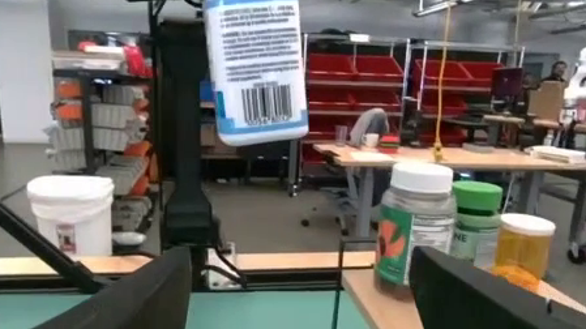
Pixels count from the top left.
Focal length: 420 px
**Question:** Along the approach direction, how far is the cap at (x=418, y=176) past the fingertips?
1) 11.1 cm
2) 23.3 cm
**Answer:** 2)

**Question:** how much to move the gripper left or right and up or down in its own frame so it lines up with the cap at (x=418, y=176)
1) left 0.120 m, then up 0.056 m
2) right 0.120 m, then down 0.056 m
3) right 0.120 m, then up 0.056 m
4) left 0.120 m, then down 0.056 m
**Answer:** 2)

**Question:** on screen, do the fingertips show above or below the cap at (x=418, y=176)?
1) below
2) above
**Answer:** 1)

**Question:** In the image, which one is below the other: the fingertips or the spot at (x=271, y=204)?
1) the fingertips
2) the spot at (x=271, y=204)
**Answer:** 1)

